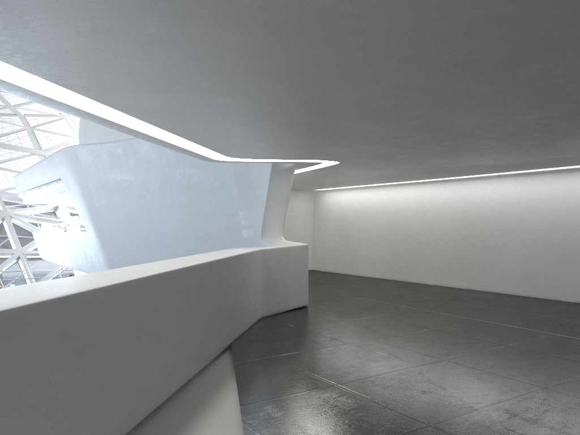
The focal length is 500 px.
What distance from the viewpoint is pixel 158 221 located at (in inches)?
780

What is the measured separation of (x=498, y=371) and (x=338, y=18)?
625 cm

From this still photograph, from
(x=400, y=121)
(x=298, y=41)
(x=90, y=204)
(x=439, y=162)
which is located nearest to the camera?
(x=298, y=41)

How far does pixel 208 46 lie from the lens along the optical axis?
433 cm

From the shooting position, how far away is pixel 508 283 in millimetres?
16241

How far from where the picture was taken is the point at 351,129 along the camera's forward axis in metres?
8.44

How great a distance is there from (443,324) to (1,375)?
9.66m

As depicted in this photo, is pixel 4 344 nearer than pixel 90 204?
Yes

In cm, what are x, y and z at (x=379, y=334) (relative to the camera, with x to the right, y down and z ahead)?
(184, 242, 1038)

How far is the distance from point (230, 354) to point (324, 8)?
22.8 feet

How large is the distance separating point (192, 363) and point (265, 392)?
1366 millimetres

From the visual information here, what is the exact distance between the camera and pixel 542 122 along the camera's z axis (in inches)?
318

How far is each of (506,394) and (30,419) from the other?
5.74 meters

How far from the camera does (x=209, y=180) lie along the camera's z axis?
18.5m

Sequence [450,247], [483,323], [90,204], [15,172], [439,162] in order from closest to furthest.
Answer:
[483,323], [439,162], [450,247], [90,204], [15,172]

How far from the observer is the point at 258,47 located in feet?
14.4

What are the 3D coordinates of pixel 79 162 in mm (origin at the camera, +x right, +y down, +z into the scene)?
(-9355, -2449, 22272)

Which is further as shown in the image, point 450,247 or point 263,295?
point 450,247

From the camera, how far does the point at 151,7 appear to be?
3539mm

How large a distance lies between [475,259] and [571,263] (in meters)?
3.19

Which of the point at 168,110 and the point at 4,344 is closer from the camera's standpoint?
the point at 4,344

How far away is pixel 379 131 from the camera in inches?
342

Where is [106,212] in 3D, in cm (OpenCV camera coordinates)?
(-778, -20, 2133)
